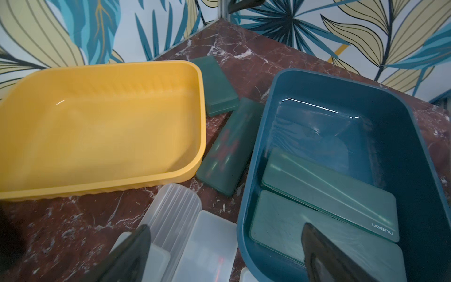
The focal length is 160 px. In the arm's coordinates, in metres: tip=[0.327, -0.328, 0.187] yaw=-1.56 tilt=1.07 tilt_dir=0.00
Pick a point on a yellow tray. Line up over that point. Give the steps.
Yellow tray: at (104, 127)
Spot straight below the gripper: (221, 243)
Offset right in the picture ≈ -0.250 m
Offset up in the picture ≈ 0.195 m
Picture right, in the arm's axes = (cos(yaw), sin(yaw)) = (cos(-1.56), sin(-1.56)) = (0.011, -1.000)
Picture up, in the arm's axes = (-sin(yaw), cos(yaw)) = (1.000, 0.011)
Move = offset right × picture right + offset up × picture up = -0.250 × (0.011, -1.000) + 0.195 × (1.000, 0.011) = (0.192, 0.252) m
Target = tip + move = (0.327, -0.328) + (0.192, 0.252) = (0.519, -0.076) m
Length of the move = √(0.192² + 0.252²) = 0.317 m
Already lined up (within 0.02 m)? 0.317 ≥ 0.02, so no
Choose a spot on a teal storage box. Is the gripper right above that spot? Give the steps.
Teal storage box: at (359, 204)
Spot straight below the gripper: (221, 243)
Offset right in the picture ≈ 0.210 m
Offset up in the picture ≈ 0.048 m
Picture right, in the arm's axes = (cos(yaw), sin(yaw)) = (cos(-1.56), sin(-1.56)) = (0.011, -1.000)
Picture up, in the arm's axes = (-sin(yaw), cos(yaw)) = (1.000, 0.011)
Move = offset right × picture right + offset up × picture up = 0.210 × (0.011, -1.000) + 0.048 × (1.000, 0.011) = (0.050, -0.209) m
Target = tip + move = (0.327, -0.328) + (0.050, -0.209) = (0.377, -0.537) m
Length of the move = √(0.050² + (-0.209)²) = 0.215 m
Lined up (within 0.02 m)? 0.215 ≥ 0.02, so no
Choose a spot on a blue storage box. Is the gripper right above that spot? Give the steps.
Blue storage box: at (337, 121)
Spot straight below the gripper: (221, 243)
Offset right in the picture ≈ 0.257 m
Offset up in the picture ≈ 0.219 m
Picture right, in the arm's axes = (cos(yaw), sin(yaw)) = (cos(-1.56), sin(-1.56)) = (0.011, -1.000)
Picture up, in the arm's axes = (-sin(yaw), cos(yaw)) = (1.000, 0.011)
Move = offset right × picture right + offset up × picture up = 0.257 × (0.011, -1.000) + 0.219 × (1.000, 0.011) = (0.222, -0.255) m
Target = tip + move = (0.327, -0.328) + (0.222, -0.255) = (0.549, -0.583) m
Length of the move = √(0.222² + (-0.255)²) = 0.338 m
Lined up (within 0.02 m)? 0.338 ≥ 0.02, so no
